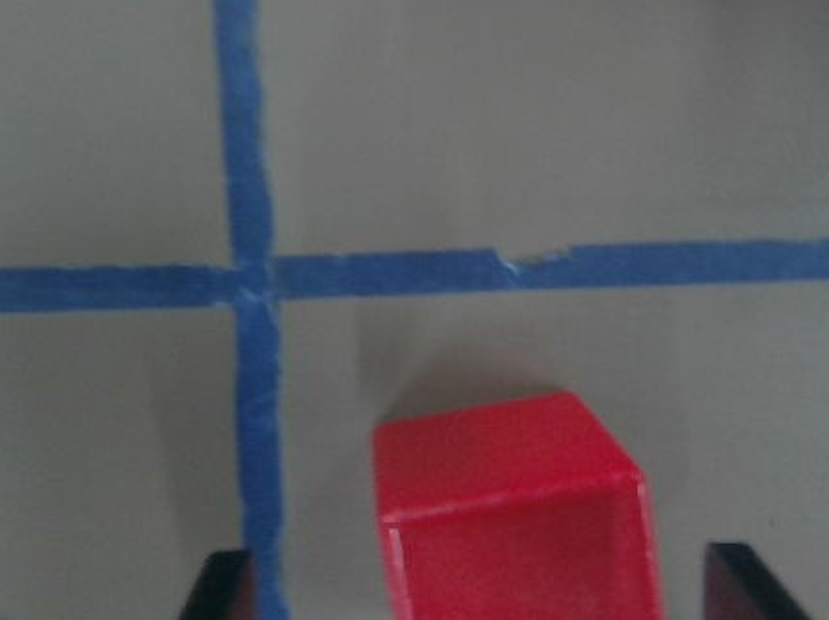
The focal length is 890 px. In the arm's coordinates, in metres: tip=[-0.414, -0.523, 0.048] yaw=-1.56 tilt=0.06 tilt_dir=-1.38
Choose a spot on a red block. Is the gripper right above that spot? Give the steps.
Red block: pixel (517, 540)
Going straight down, the gripper lands at: (472, 575)
Error right in the picture ≈ 0.008 m
Error up in the picture ≈ 0.006 m
Picture right, in the arm's axes = (cos(yaw), sin(yaw)) = (cos(-1.56), sin(-1.56)) = (0.011, -1.000)
Picture up, in the arm's axes = (-sin(yaw), cos(yaw)) = (1.000, 0.011)
Move = error right * picture right + error up * picture up = 0.008 * (0.011, -1.000) + 0.006 * (1.000, 0.011) = (0.006, -0.008) m
New position = tip + move = (-0.414, -0.523) + (0.006, -0.008) = (-0.408, -0.531) m
Distance to move = sqrt(0.006^2 + (-0.008)^2) = 0.010 m
Lined up (within 0.02 m)? 0.010 < 0.02, so yes
